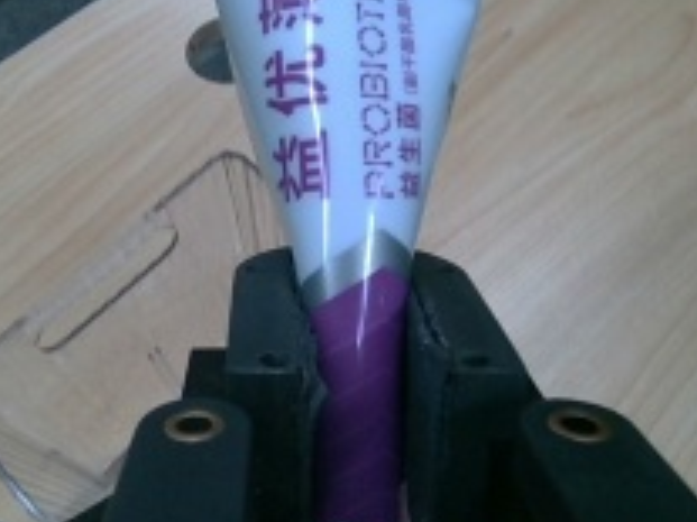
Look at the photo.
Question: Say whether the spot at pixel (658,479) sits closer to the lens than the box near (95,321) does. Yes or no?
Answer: Yes

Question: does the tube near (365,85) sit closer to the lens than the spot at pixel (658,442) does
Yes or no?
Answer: Yes

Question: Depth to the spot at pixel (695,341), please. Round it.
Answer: Roughly 13 inches

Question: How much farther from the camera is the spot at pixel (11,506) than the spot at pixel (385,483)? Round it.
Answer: Roughly 7 inches

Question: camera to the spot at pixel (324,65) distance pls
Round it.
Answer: Roughly 4 inches

